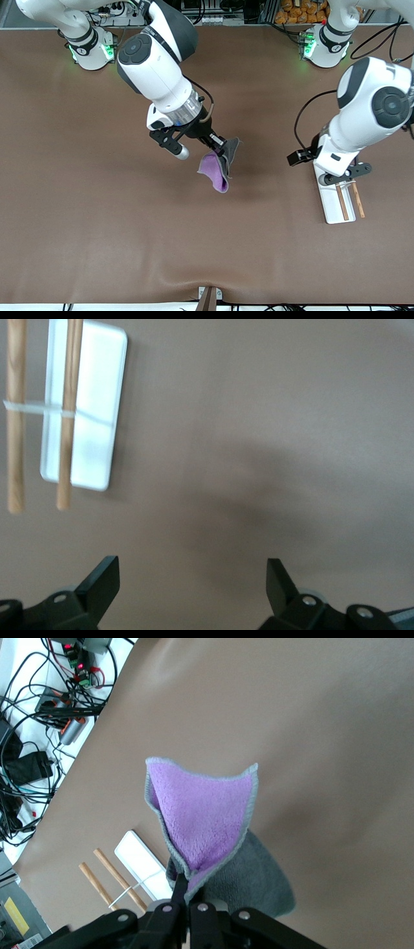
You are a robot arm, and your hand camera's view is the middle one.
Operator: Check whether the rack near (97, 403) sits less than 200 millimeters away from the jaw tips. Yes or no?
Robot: no
